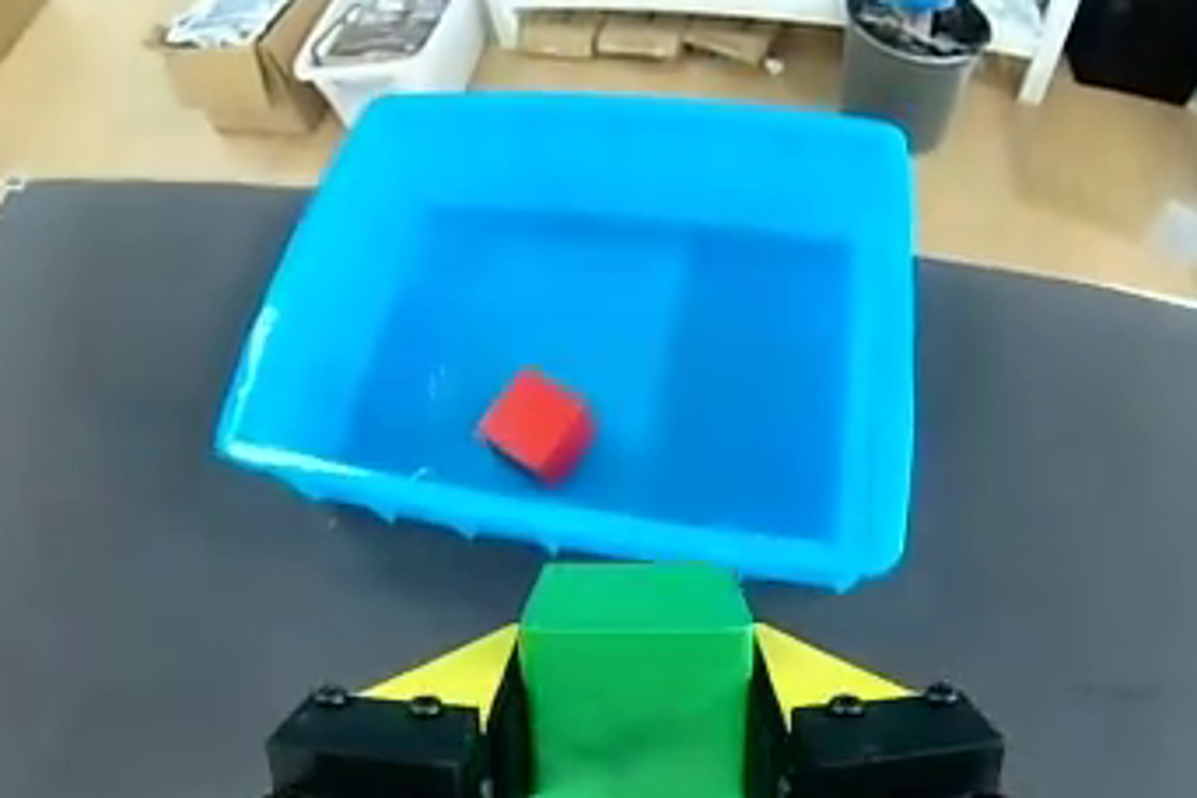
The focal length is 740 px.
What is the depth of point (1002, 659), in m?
0.237
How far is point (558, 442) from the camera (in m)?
0.255
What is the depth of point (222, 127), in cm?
140.3
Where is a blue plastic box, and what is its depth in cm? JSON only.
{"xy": [698, 260], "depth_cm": 31.6}
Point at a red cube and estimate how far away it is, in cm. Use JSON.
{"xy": [537, 425], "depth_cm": 25.7}
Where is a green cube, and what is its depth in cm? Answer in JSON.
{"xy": [635, 656], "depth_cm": 9.8}
